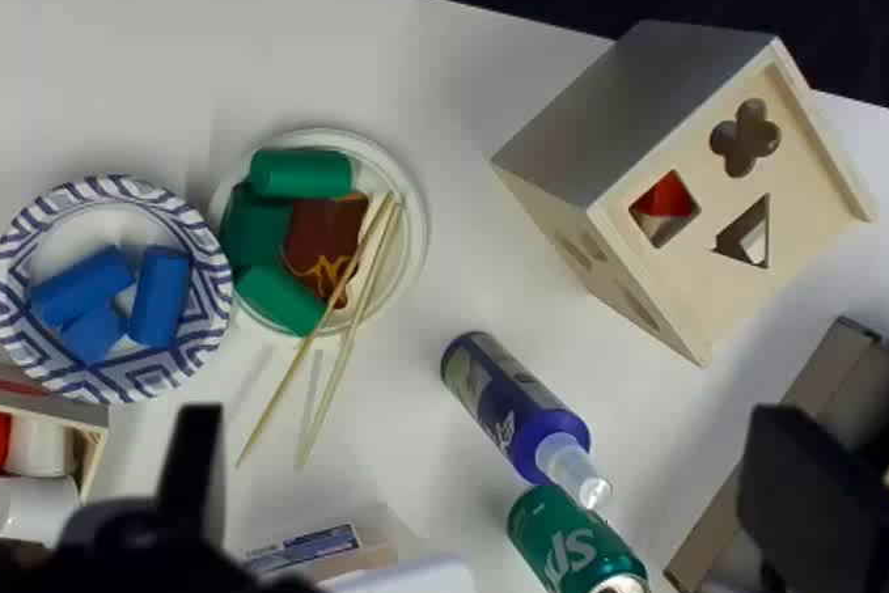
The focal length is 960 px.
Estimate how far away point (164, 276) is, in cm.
61.6
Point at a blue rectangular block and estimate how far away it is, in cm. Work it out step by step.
Position in the image: (68, 293)
Opposite edges: (37, 314), (128, 264)
Apparent span = √((128 − 37)² + (314 − 264)²) = 104 px
Physical span ≈ 6.5 cm
Distance = focal length × physical span ÷ apparent span = 960 × 6.5 ÷ 104 = 60.0 cm
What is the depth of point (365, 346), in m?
0.687
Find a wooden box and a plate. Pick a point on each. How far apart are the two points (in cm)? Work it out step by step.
Wooden box: at (680, 176), depth ≈ 56.5 cm
Plate: at (110, 208), depth ≈ 61.8 cm
Difference in the image plane ≈ 34.5 cm
Depth difference = 61.8 − 56.5 = 5.3 cm
Total distance = √(difference in the image plane² + depth difference²) = √(34.5² + 5.3²) = 34.9 cm
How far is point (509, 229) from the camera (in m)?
0.678
